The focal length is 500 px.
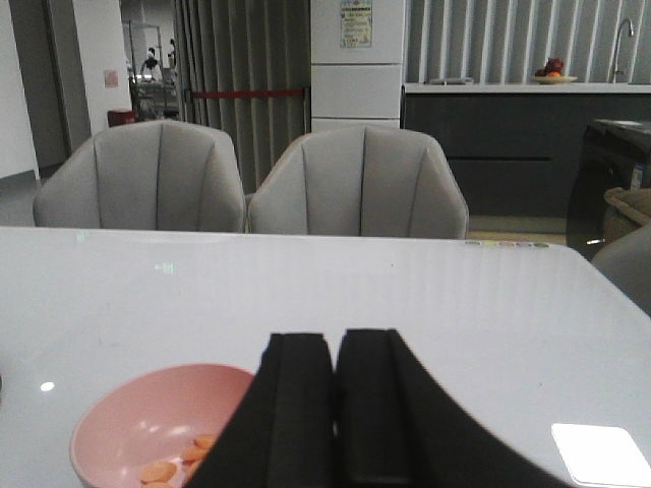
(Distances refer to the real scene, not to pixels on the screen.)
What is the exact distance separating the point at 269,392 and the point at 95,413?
0.32 meters

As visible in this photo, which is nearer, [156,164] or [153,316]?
[153,316]

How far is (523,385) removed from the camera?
0.47 metres

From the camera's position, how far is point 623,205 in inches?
60.78

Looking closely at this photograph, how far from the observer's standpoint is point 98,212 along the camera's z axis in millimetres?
1216

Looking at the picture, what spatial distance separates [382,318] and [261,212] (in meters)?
0.57

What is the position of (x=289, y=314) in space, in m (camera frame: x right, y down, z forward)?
(-0.041, 0.101, 0.614)

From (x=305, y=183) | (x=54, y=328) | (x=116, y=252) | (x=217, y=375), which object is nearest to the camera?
(x=217, y=375)

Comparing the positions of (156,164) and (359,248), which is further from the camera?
(156,164)

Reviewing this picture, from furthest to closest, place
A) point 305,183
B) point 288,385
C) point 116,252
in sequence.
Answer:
point 305,183
point 116,252
point 288,385

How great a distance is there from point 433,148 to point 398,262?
449 millimetres

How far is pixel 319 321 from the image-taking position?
59.6 centimetres

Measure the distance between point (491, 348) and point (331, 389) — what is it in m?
0.49

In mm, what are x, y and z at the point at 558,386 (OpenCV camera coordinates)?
(221, 144, 472)

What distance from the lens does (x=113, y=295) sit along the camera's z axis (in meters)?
0.67

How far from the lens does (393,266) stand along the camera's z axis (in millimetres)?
764

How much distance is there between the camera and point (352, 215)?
3.915 feet

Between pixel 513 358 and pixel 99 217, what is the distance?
1.03 meters

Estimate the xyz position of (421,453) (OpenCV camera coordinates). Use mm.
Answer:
(15, 33, 74)

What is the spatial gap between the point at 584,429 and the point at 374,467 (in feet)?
1.36

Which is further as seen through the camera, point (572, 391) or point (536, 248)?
point (536, 248)

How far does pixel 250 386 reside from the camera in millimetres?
92

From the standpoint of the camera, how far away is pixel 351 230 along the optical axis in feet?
3.92
